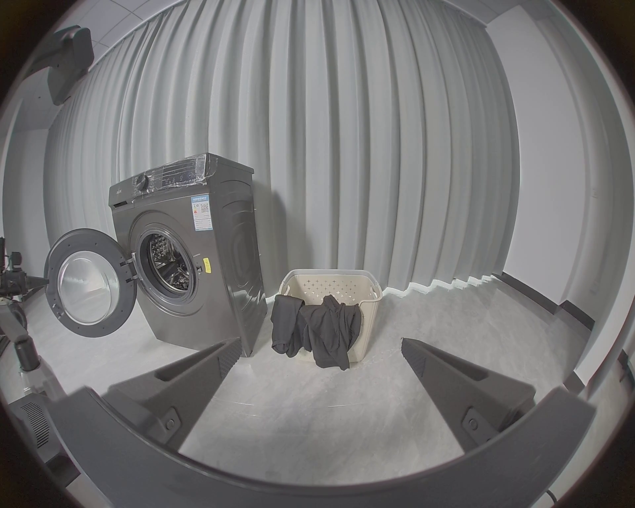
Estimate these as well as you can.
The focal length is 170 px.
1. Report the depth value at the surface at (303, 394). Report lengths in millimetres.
547 mm
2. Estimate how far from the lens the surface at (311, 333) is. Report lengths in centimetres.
56.6 cm
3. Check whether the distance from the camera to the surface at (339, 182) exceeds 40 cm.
Yep
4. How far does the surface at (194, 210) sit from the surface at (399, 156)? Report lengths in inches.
44.4 in
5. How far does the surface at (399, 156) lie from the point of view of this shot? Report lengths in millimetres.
936 mm
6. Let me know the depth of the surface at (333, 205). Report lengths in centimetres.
101.1 cm
